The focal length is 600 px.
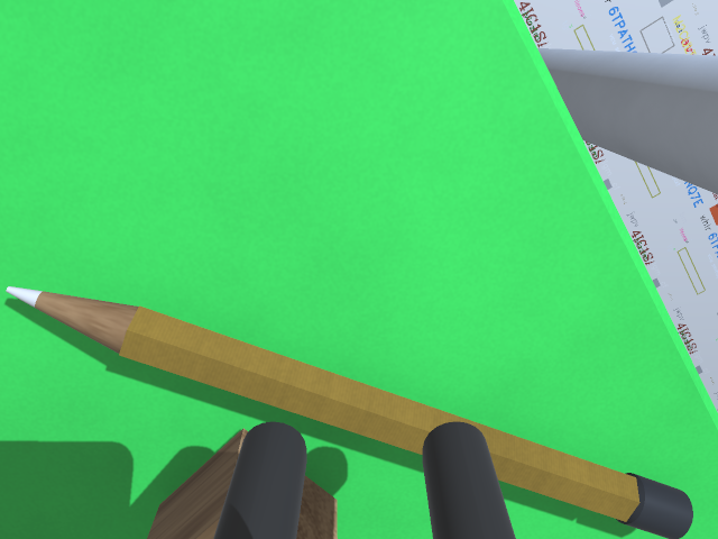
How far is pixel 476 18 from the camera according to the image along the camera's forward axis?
0.09 meters

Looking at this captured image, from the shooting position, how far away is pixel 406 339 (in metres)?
0.11

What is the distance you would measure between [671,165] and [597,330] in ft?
1.21

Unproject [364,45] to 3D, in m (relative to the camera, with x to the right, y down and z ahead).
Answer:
(0.001, -0.035, 0.093)

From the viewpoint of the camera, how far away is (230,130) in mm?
97

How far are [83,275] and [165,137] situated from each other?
2.9 centimetres

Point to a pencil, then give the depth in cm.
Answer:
[359, 408], 10.5 cm

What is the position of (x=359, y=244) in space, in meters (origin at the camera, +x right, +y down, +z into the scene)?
(0.000, -0.004, 0.105)

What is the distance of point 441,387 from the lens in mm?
116

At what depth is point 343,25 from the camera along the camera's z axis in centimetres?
9.2

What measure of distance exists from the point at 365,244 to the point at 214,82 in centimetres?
3.6

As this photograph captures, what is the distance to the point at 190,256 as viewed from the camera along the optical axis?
0.10 m

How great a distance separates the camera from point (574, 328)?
0.368 ft

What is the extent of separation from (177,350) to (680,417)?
0.10 meters

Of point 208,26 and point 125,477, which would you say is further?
point 125,477

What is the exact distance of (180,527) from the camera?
0.343ft
